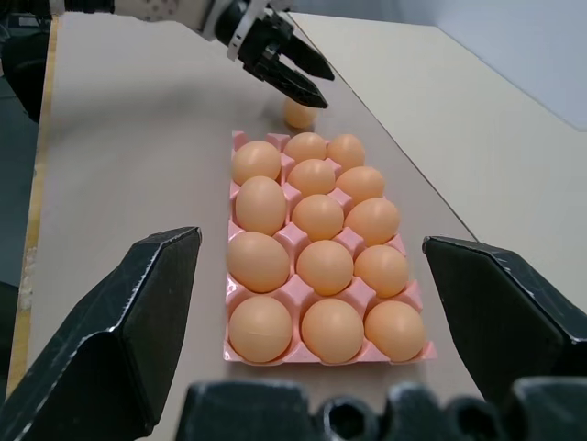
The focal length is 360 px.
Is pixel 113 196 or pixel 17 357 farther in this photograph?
pixel 113 196

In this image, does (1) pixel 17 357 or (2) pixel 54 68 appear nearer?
(1) pixel 17 357

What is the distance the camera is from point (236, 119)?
0.42 meters

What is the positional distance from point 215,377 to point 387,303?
0.12 m

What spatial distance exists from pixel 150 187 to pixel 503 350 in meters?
0.31

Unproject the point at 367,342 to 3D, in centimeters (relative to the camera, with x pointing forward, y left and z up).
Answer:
(22.6, -4.9, -7.7)

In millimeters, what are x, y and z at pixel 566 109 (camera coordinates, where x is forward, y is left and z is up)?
(585, -453, 176)

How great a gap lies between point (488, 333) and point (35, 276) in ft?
0.90

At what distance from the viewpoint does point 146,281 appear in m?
0.07

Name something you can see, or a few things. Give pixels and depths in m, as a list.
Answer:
- loose egg [299,113]: 0.409 m
- carton [295,292]: 0.238 m

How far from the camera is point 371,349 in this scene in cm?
22.3

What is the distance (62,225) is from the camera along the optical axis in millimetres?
280

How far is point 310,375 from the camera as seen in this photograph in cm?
23.7

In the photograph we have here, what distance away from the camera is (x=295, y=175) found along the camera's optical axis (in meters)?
0.32

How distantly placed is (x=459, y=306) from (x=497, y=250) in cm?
1.7

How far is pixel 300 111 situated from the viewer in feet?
1.34

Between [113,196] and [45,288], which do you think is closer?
[45,288]

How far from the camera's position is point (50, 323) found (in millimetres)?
226
